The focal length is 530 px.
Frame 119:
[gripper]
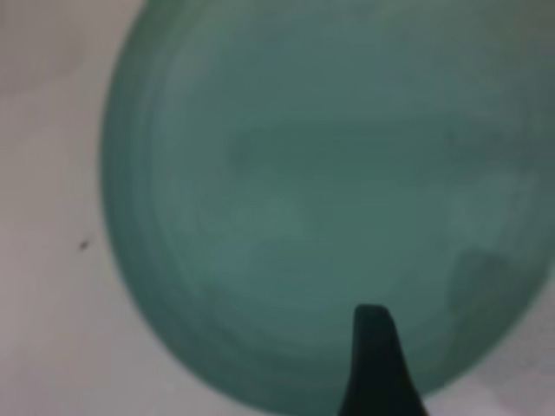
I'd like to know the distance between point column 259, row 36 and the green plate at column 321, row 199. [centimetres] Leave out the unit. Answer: 7.6
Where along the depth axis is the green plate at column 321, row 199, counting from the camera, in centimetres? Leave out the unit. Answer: 21.7
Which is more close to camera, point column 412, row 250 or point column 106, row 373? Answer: point column 412, row 250
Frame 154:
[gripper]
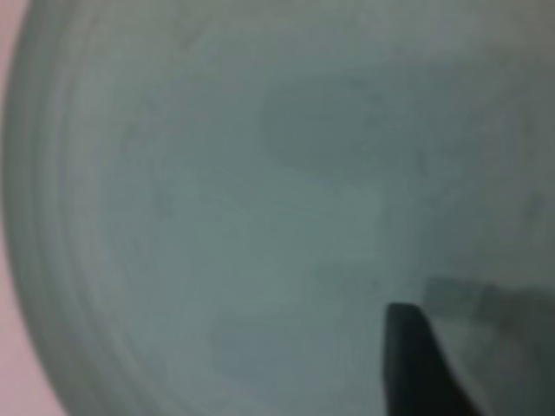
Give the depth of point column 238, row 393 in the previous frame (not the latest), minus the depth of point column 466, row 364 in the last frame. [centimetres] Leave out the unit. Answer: 10.7
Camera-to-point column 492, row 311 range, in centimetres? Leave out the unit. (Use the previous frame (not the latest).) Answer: 18.6
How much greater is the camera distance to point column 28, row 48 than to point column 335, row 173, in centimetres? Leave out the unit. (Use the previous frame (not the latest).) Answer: 9.2
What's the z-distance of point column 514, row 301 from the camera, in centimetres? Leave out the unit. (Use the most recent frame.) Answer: 12.3
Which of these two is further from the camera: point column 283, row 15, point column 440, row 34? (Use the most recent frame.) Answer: point column 283, row 15
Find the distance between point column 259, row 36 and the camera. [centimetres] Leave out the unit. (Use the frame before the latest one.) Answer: 22.9
